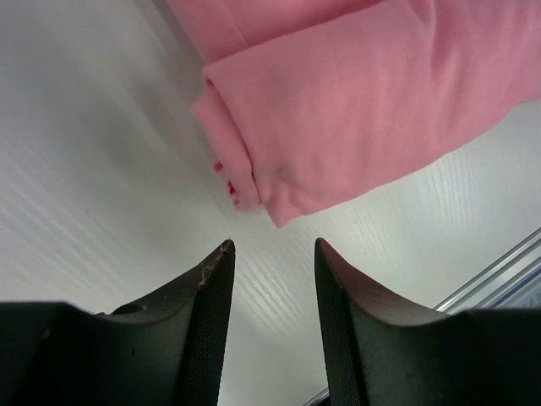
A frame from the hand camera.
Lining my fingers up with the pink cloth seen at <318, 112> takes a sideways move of 0.018m right.
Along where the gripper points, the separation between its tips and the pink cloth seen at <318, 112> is 0.028m.
